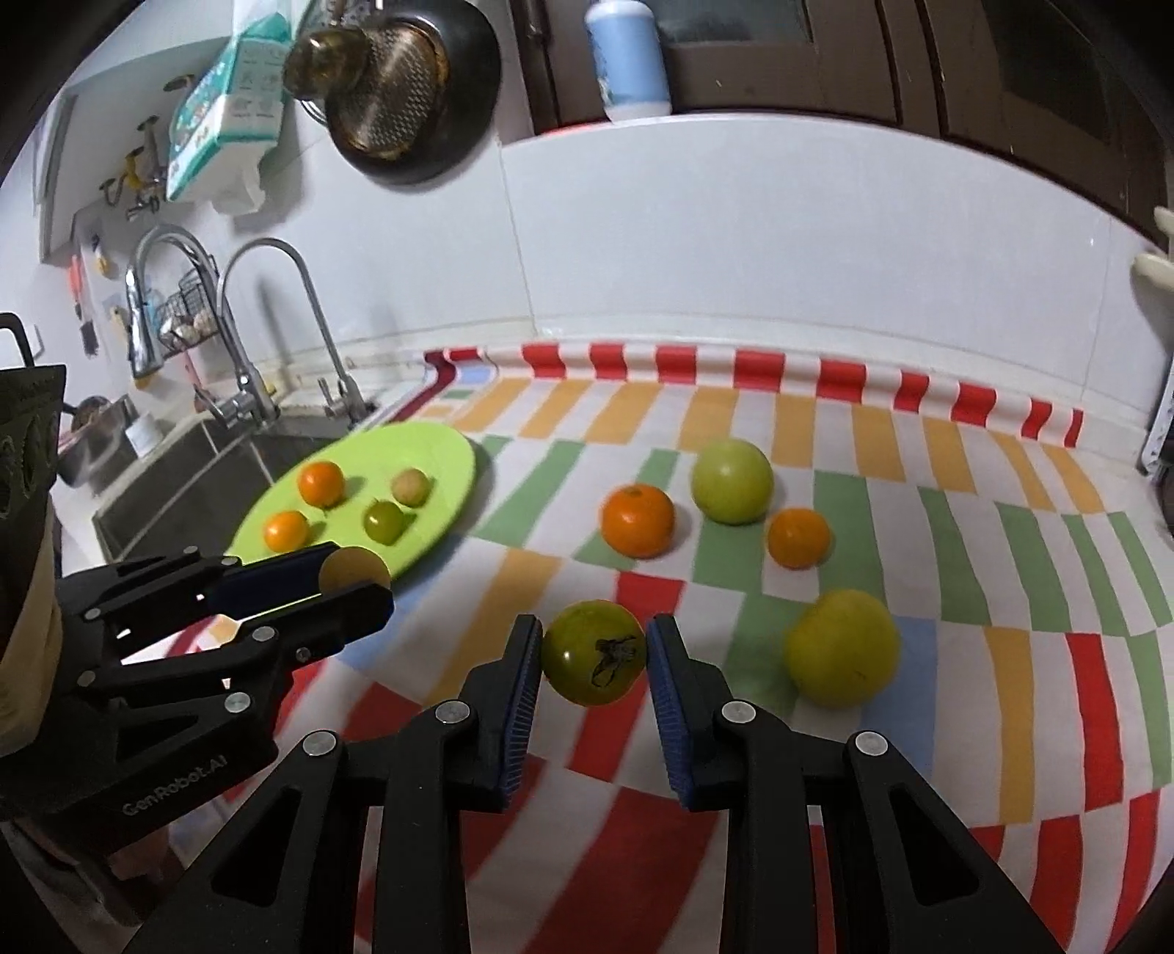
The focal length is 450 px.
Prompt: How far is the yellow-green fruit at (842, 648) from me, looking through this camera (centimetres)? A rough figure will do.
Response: 14 cm

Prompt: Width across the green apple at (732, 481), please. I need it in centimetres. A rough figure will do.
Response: 5 cm

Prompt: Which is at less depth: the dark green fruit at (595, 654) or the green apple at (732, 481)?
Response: The dark green fruit

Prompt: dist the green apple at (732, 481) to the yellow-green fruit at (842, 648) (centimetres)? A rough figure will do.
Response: 12 cm

